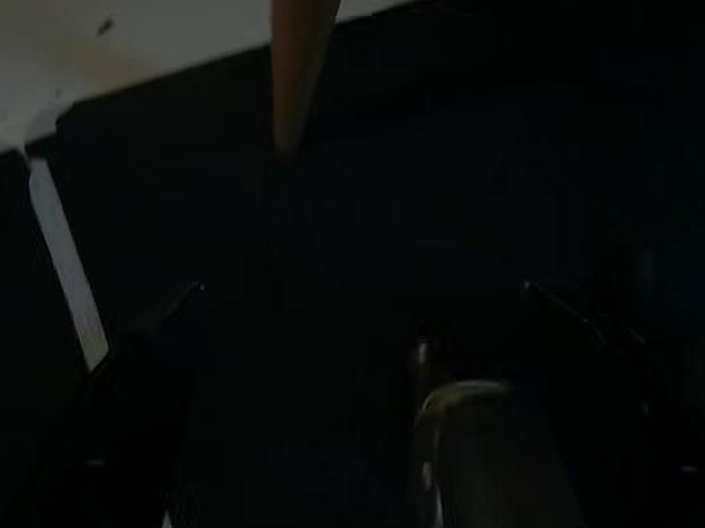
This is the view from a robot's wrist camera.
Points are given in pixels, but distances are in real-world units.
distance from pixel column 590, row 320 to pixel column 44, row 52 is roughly 32 cm
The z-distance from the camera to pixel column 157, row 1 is 29 cm.
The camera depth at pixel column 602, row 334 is 8 cm.
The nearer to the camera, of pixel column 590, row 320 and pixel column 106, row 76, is pixel column 590, row 320.
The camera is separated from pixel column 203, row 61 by 29 cm.
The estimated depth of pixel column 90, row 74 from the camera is 29 cm.
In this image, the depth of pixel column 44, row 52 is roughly 29 cm.
